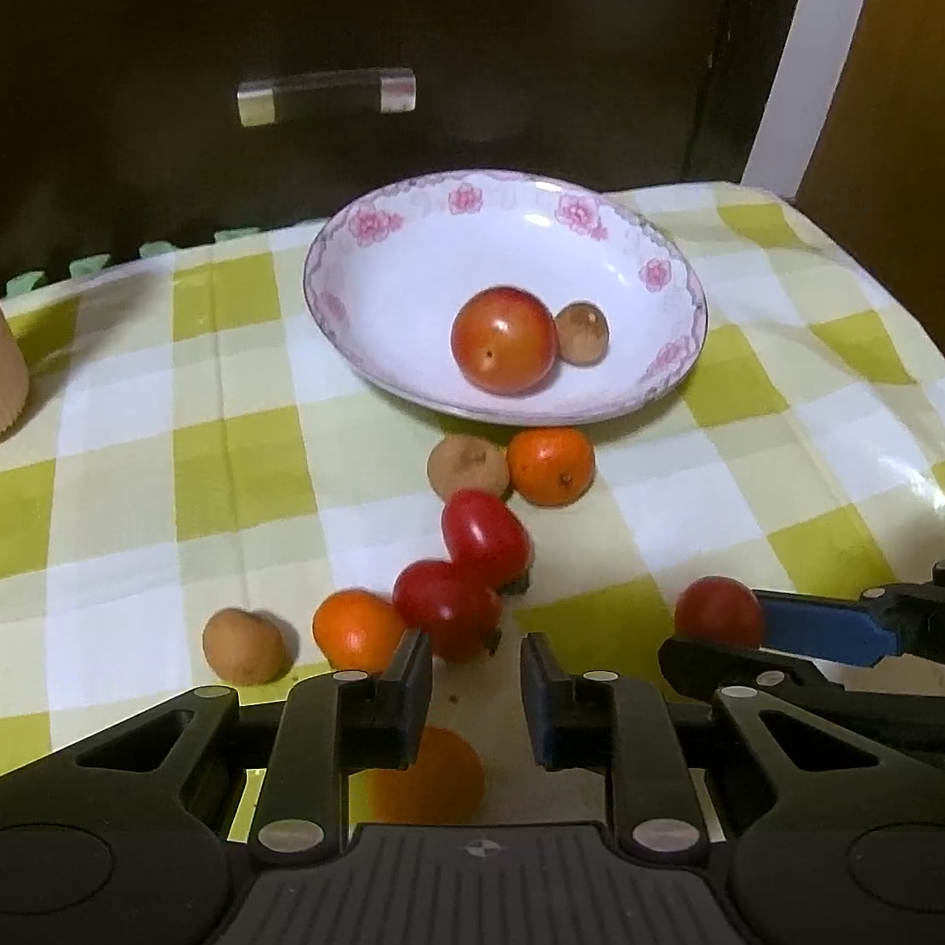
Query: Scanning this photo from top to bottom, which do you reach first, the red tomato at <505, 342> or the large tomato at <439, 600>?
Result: the red tomato
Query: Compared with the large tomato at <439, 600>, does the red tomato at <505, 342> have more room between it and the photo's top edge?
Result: no
